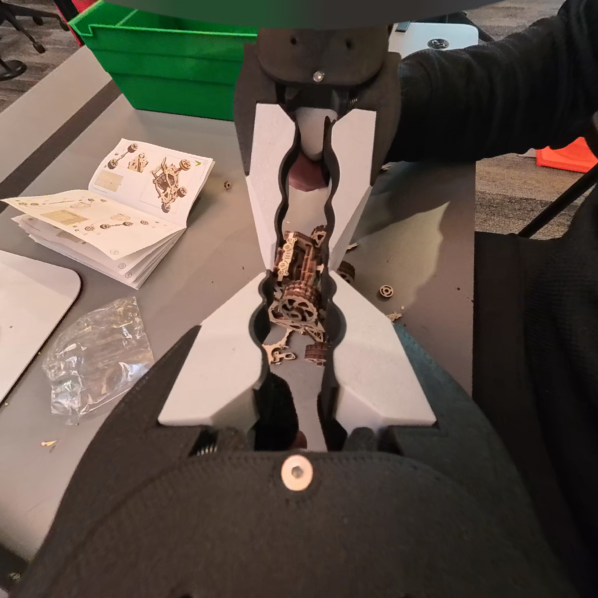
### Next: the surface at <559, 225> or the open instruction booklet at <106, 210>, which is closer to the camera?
open instruction booklet at <106, 210>

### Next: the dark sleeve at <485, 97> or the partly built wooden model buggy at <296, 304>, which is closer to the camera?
partly built wooden model buggy

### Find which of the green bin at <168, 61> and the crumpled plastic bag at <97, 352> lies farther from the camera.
green bin

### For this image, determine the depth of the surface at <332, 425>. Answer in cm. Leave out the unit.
19.9

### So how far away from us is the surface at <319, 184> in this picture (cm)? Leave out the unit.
20.6

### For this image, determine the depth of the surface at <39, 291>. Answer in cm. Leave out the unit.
26.7

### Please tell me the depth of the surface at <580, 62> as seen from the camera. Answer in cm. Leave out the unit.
21.8

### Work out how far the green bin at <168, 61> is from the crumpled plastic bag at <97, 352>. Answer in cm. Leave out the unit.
36.4

